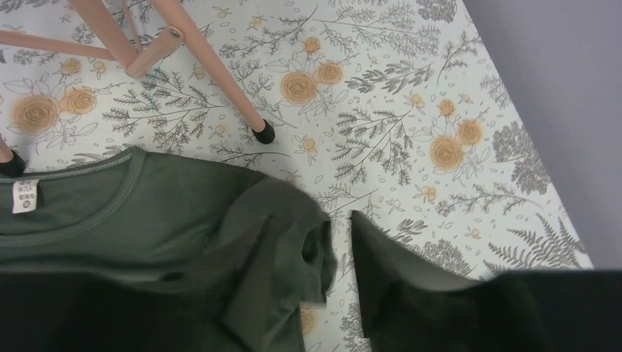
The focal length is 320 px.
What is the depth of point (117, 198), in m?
0.298
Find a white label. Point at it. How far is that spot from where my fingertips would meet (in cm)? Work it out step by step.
Where the fingertips would meet: pixel (312, 218), depth ≈ 14.9 cm
White label: pixel (24, 187), depth ≈ 28.9 cm
Ahead = object depth - fingertip depth = 28.9 - 14.9 = 14.0 cm
Right of the fingertips ≈ -26.6 cm
Down from the fingertips ≈ -1.1 cm
Straight-line distance = sqrt(ahead^2 + right^2 + down^2) = sqrt(14.0^2 + (-26.6)^2 + (-1.1)^2) = 30.1 cm
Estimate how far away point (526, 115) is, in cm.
38.2
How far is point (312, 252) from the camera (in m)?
0.285
